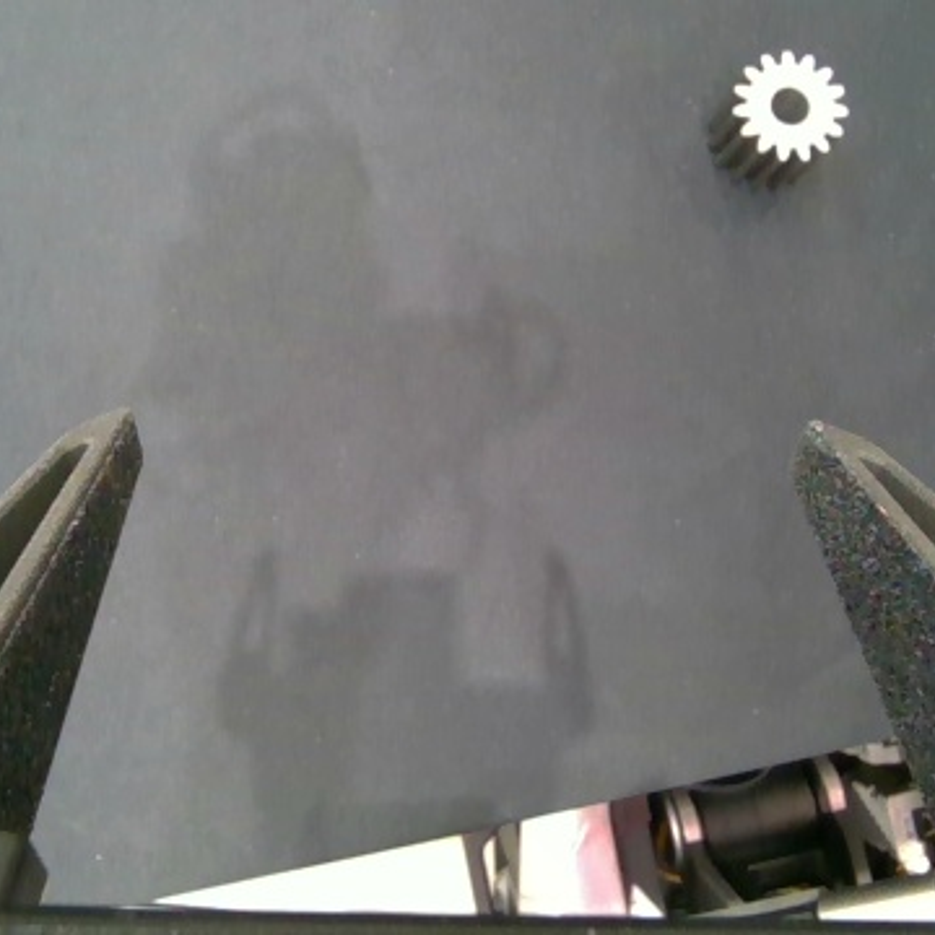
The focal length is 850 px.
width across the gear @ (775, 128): 4.2cm.
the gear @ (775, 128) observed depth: 30.7cm.
